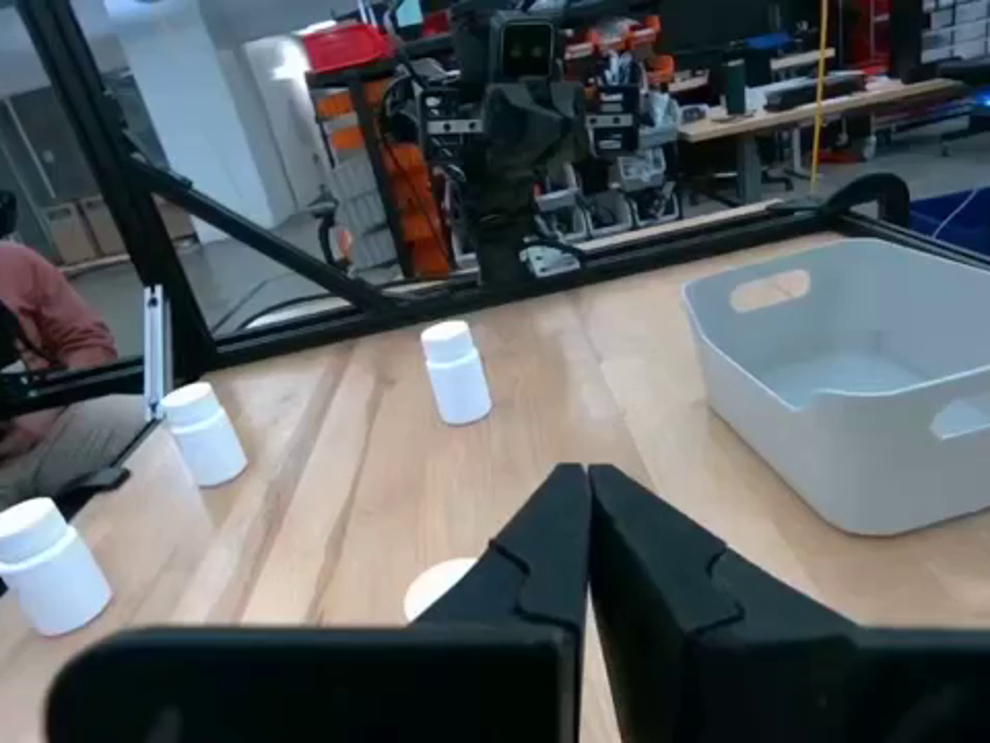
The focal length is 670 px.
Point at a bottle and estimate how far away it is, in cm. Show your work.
Location: (456, 370)
Endpoints: (443, 322), (468, 422)
Apparent size = √((468 − 443)² + (422 − 322)²) = 103 px
Physical size ≈ 7.7 cm
Distance from the camera = focal length × physical size / apparent size = 670 × 7.7 / 103 = 50.1 cm
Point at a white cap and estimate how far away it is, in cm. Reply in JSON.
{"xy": [190, 403], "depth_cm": 47.7}
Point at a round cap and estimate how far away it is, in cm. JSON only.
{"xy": [25, 529], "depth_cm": 35.2}
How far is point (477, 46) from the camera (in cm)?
57.1
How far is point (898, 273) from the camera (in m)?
0.42
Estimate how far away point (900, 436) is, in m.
0.28
